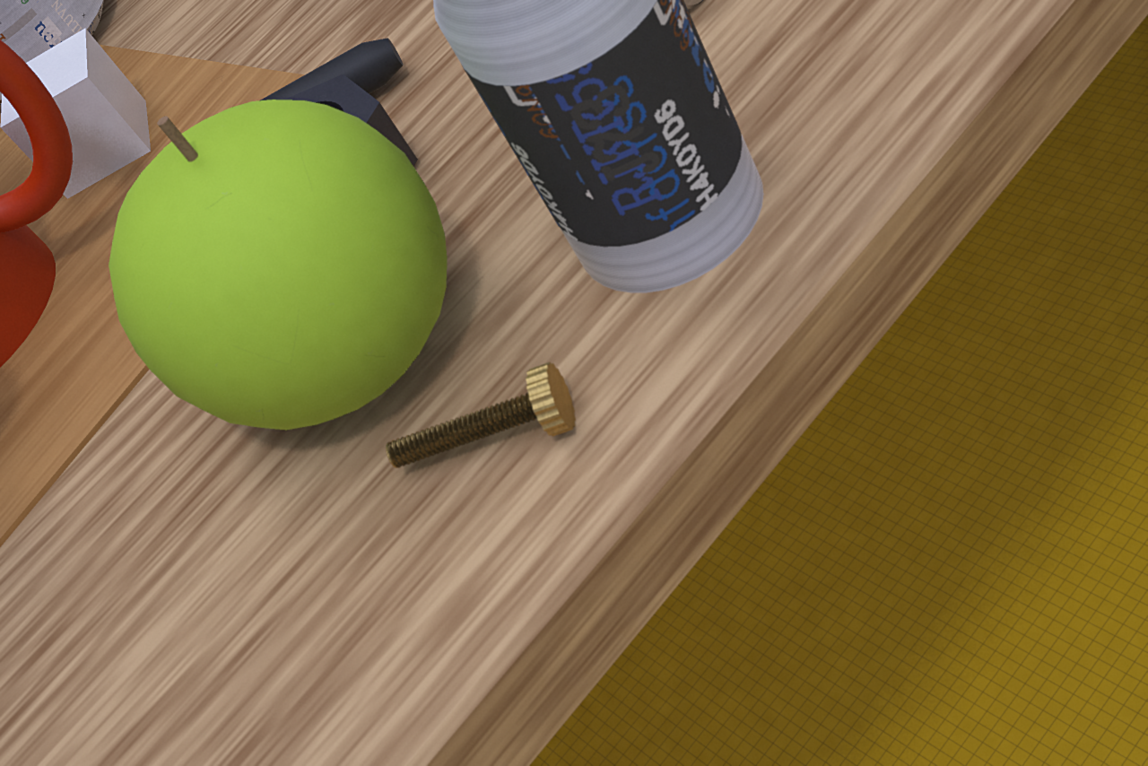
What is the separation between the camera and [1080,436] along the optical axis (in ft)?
3.599

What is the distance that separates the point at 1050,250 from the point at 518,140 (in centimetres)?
103.8

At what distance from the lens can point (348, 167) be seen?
280 millimetres

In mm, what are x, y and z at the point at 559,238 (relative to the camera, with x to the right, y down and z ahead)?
(-3, -33, 324)

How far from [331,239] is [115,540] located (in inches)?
3.94

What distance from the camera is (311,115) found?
0.288m

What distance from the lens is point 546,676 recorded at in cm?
26.7

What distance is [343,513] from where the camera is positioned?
0.978 ft

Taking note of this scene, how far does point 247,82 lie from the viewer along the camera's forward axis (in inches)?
16.81

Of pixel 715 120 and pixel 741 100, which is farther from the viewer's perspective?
pixel 741 100

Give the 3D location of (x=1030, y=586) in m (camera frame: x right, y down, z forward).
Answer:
(0.338, 0.150, 1.037)

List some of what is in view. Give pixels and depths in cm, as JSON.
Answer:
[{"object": "bolt", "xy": [536, 404], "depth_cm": 27.7}]

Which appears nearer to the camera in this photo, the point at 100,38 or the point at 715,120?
the point at 715,120

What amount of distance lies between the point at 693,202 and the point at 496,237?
0.214ft

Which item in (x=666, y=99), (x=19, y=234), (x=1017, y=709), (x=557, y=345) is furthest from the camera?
(x=1017, y=709)

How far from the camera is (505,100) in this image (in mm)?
267

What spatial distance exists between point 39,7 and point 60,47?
55mm

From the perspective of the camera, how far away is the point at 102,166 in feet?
1.392
